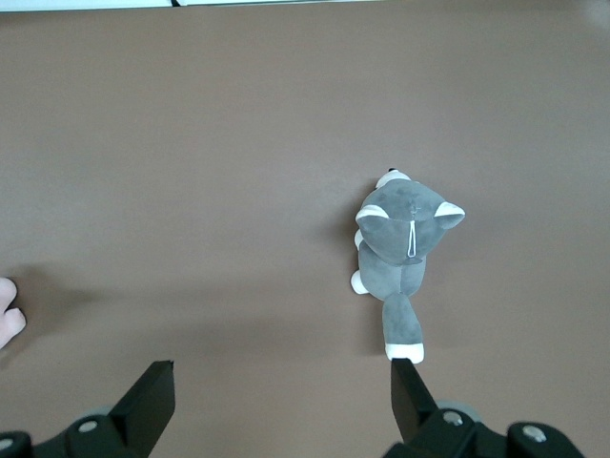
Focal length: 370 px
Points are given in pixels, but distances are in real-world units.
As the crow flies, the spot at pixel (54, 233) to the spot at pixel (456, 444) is 68.5 cm.
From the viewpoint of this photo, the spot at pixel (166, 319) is 61.0 cm away.
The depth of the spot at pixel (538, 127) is 62.7 cm.
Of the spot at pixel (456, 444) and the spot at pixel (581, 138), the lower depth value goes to the spot at pixel (456, 444).
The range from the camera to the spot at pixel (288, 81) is 61.4 cm.
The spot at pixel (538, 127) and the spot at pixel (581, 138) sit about 7.8 cm from each other.
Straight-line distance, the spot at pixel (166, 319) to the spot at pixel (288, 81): 44.4 cm.
